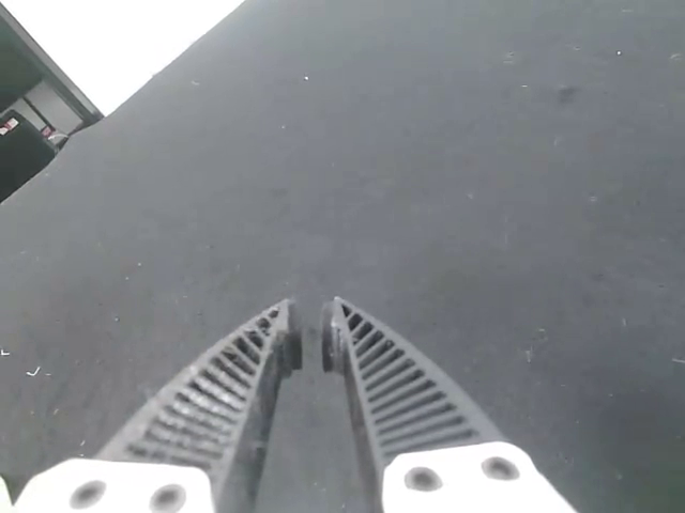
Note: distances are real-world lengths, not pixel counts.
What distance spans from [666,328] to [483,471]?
13.3 cm

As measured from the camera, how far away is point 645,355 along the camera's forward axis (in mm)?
172

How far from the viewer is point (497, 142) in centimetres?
24.3

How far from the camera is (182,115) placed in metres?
0.36

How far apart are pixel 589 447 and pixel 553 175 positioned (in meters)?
0.12

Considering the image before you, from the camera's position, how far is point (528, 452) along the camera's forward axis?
0.17m

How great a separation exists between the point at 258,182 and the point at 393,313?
12.5cm

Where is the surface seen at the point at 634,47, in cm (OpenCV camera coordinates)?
(15.0, -10.2, 24.5)

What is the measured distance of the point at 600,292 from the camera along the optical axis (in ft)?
0.62

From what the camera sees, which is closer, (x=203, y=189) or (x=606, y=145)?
(x=606, y=145)

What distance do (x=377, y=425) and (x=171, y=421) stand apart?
38 millimetres

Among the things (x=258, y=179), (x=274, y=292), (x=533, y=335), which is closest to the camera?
(x=533, y=335)

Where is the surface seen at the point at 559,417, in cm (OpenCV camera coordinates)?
(7.8, 5.9, 17.1)

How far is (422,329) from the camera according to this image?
0.674 feet

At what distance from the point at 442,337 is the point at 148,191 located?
0.726 ft

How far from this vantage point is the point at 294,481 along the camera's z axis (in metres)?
0.19

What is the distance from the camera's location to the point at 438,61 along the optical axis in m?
0.29

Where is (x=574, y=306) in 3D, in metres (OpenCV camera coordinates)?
(0.092, 0.022, 0.189)

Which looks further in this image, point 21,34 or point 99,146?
point 21,34

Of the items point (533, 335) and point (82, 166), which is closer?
point (533, 335)

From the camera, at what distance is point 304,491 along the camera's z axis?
18.8 centimetres

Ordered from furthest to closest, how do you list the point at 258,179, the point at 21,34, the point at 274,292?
the point at 21,34, the point at 258,179, the point at 274,292

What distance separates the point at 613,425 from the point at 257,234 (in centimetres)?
18.5
